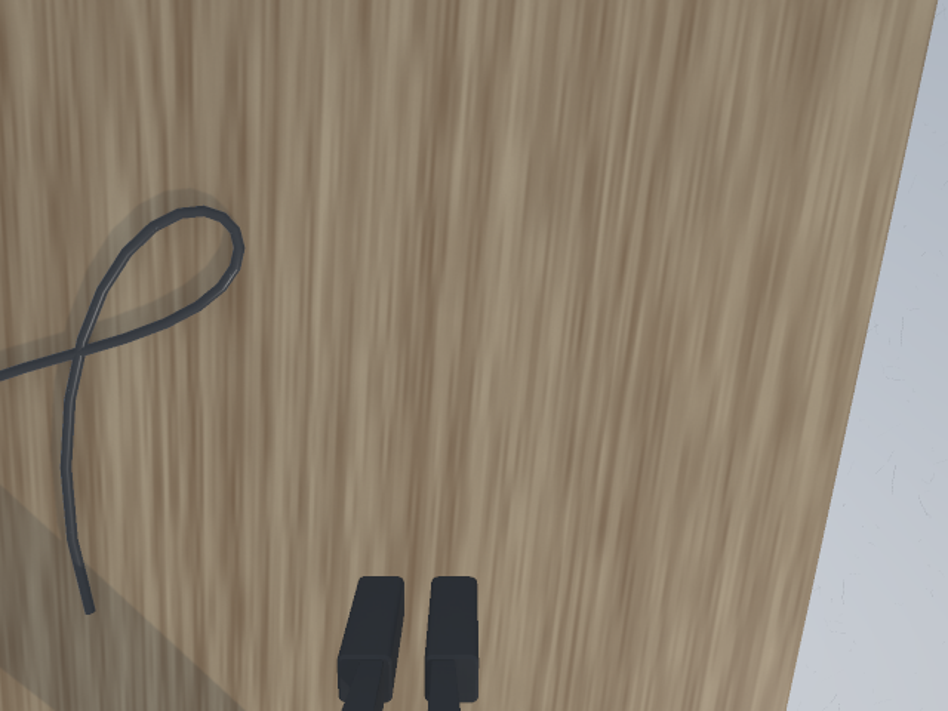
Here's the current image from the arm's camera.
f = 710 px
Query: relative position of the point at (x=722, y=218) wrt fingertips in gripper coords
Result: right by 0.097 m / up by 0.069 m / forward by 0.116 m
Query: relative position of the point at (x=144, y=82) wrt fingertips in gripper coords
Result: left by 0.096 m / up by 0.113 m / forward by 0.121 m
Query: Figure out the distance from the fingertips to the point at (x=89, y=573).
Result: 0.192 m
